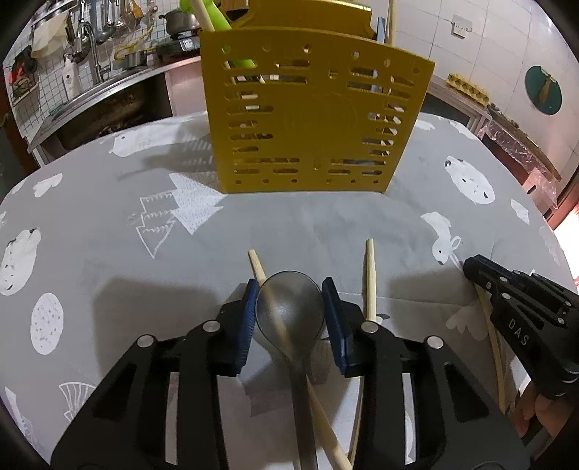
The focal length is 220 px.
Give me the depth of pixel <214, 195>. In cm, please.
17.6 centimeters
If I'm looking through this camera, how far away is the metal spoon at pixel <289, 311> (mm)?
110 millimeters
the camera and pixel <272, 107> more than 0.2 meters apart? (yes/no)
no
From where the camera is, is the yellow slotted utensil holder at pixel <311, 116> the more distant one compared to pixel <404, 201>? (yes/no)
no
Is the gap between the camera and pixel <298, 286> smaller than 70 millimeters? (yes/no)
no
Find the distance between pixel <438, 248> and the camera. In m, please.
0.160 meters
